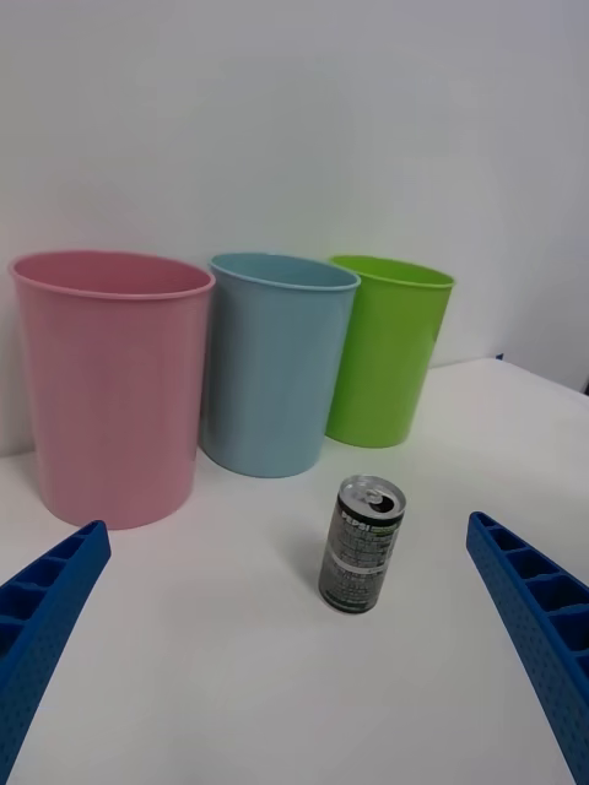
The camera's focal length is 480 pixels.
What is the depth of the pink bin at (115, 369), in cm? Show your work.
Real size ≈ 14.1 cm
Opposite edges: (29, 381), (199, 398)
Apparent size = sqrt((199 - 29)^2 + (398 - 381)^2) = 171 px
Distance from the camera = focal length * real size / apparent size = 480 * 14.1 / 171 = 39.6 cm
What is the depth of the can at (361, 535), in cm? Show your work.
Real size ≈ 11.1 cm
Opposite edges: (339, 608), (379, 477)
Apparent size = sqrt((379 - 339)^2 + (608 - 477)^2) = 137 px
Distance from the camera = focal length * real size / apparent size = 480 * 11.1 / 137 = 38.9 cm
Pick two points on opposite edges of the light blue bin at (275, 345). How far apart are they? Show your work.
Real size ≈ 26.3 cm
Opposite edges: (271, 476), (286, 257)
Apparent size = sqrt((286 - 271)^2 + (476 - 257)^2) = 220 px
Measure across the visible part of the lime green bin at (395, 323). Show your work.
Real size ≈ 26.2 cm
Opposite edges: (387, 446), (392, 261)
Apparent size = sqrt((392 - 387)^2 + (446 - 261)^2) = 185 px
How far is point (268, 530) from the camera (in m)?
0.471
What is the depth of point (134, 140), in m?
0.463
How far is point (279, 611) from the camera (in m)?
0.385
